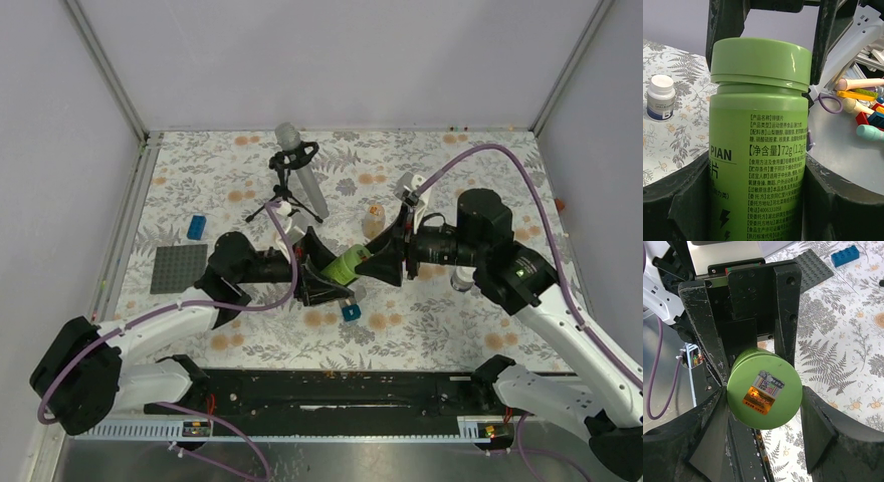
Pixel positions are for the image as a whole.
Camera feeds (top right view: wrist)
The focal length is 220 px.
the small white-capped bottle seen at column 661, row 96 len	93mm
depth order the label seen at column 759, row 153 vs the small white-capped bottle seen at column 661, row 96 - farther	the small white-capped bottle
